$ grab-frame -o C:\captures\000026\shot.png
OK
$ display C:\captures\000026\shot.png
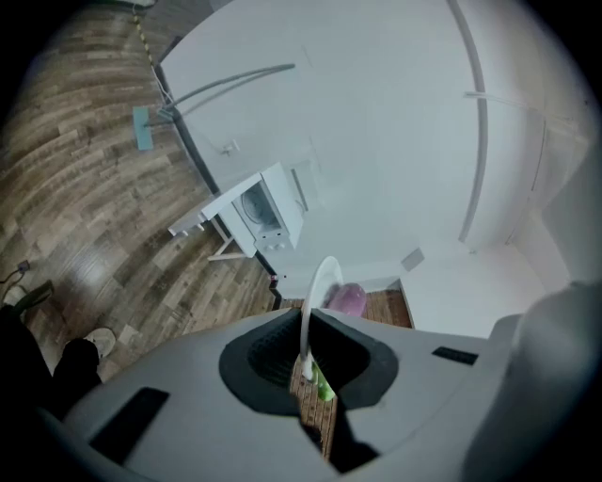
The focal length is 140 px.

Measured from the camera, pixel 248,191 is 79.6 centimeters away.
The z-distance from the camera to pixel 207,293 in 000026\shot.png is 87.8 centimeters.
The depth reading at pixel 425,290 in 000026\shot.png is 95.6 centimeters.
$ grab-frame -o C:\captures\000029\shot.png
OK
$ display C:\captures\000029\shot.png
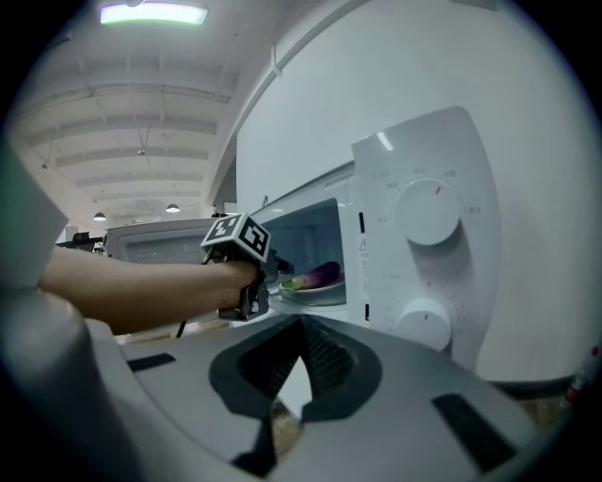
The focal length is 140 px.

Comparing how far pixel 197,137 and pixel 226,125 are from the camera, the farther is pixel 197,137.
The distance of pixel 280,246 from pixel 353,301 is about 32.9 centimeters.
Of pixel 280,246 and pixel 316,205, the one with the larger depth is pixel 280,246.
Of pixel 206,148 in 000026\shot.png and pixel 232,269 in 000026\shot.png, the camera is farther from pixel 232,269 in 000026\shot.png.
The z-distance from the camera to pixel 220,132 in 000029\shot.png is 220.6 centimeters.
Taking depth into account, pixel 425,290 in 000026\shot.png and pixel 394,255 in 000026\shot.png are 42.1 centimeters apart.
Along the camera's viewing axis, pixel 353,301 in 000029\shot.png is 15.4 centimeters out.
